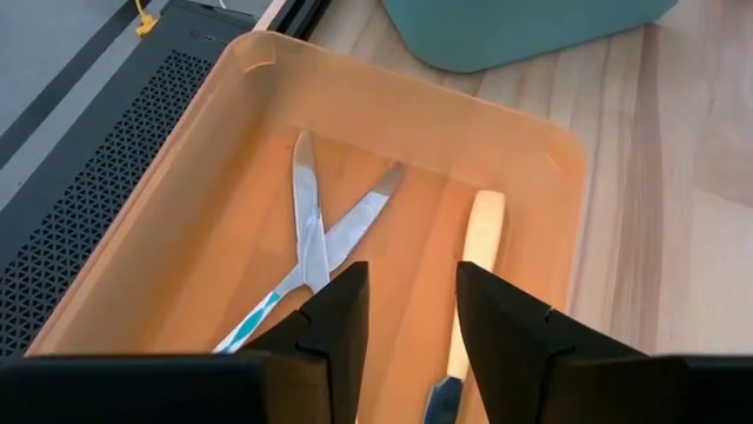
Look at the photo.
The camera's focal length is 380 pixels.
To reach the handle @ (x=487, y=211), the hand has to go right.
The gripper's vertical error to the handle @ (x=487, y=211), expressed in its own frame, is 2 centimeters down.
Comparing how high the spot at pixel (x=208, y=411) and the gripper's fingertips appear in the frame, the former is lower.
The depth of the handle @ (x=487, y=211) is 23 centimeters.
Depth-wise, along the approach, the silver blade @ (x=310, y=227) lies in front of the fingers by 11 centimeters.
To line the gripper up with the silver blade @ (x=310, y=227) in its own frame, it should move 5 centimeters left and 3 centimeters down.
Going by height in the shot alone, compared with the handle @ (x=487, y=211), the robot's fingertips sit lower.
